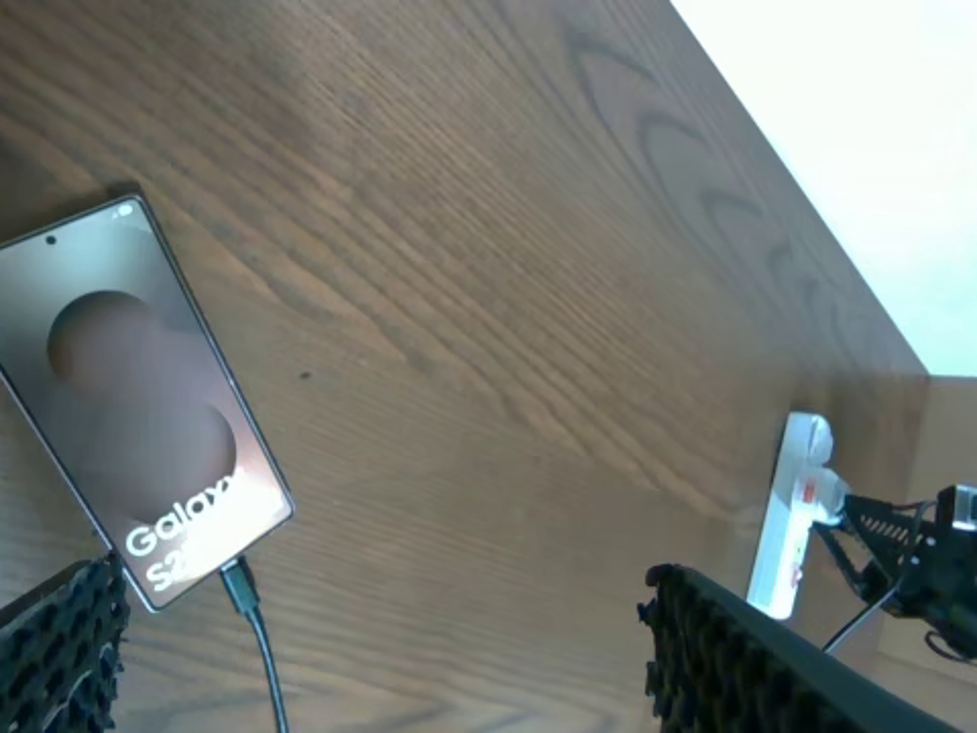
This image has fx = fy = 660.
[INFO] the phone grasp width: 0.077 m.
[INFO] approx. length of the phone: 0.159 m.
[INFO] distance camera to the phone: 0.255 m.
